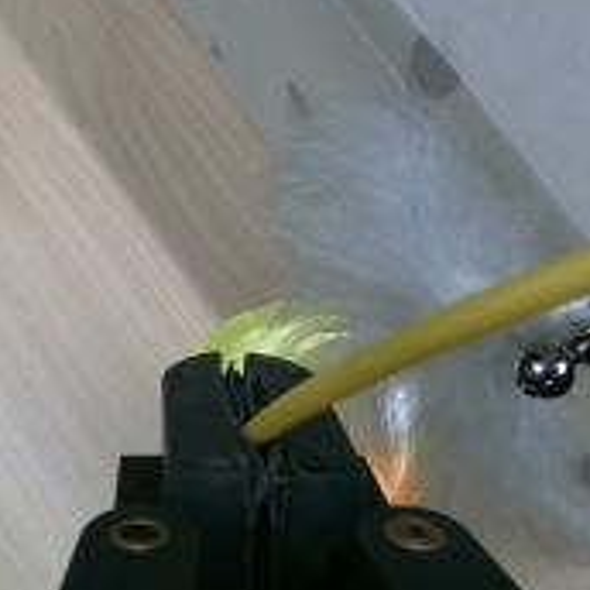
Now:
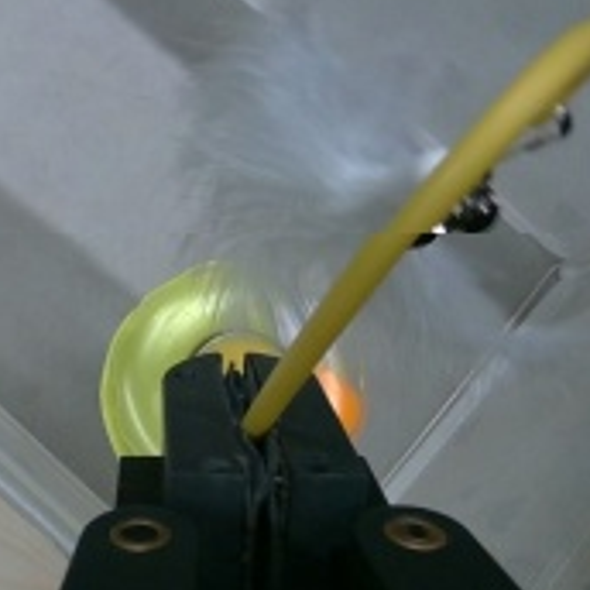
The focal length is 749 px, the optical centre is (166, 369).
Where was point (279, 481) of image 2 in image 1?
on the gripper
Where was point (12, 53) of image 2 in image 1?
out of view
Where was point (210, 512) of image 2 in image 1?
on the gripper
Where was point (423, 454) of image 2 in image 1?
out of view
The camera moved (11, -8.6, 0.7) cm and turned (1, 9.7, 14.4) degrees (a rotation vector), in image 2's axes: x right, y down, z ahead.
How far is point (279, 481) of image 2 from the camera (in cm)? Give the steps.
In image 1: it moves with the camera, so can't triangulate
Depth ~ 8.4 cm
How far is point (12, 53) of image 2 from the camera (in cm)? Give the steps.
In image 1: out of view, so can't triangulate
Depth ~ 42.2 cm
